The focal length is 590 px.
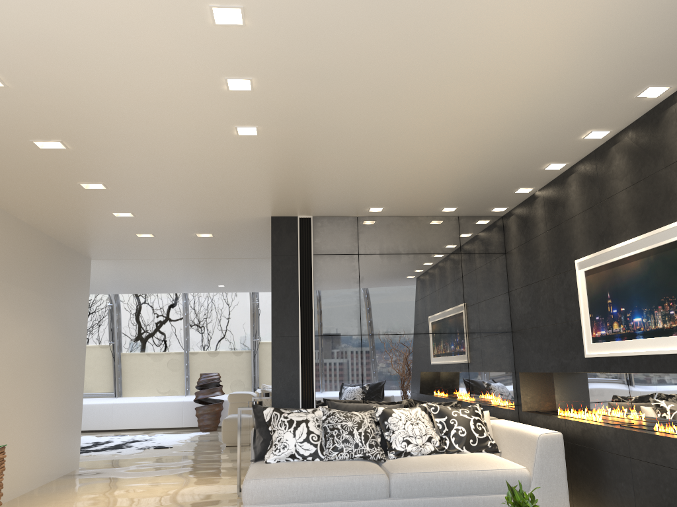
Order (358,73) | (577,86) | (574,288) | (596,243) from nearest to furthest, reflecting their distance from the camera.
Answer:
(358,73)
(577,86)
(596,243)
(574,288)

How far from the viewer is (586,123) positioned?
4137 millimetres

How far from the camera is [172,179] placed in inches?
201

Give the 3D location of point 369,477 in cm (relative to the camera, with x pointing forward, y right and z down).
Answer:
(465, 25, 178)

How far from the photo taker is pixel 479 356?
630 cm

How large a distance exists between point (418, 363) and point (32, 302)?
4.34 m

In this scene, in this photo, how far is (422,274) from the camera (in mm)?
6431

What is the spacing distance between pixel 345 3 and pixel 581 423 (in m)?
3.92

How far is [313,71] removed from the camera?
3328 mm

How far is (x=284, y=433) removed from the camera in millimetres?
5189

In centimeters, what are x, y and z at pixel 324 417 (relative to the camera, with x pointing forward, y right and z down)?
(540, -13, 151)

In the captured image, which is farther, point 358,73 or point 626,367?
point 626,367

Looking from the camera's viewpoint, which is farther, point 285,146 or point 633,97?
point 285,146

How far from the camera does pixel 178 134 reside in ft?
13.6

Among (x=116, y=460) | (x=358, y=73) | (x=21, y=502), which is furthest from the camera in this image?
(x=116, y=460)

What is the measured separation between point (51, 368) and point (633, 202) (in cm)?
653

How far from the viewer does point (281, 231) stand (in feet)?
21.0

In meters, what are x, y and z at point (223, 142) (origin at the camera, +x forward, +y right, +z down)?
(4.32, -0.85, -0.82)

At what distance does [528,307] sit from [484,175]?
5.12 feet

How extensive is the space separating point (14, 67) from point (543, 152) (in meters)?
3.73

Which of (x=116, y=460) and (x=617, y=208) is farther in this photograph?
(x=116, y=460)

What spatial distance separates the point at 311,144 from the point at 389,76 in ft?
3.72

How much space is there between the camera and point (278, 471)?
15.5ft
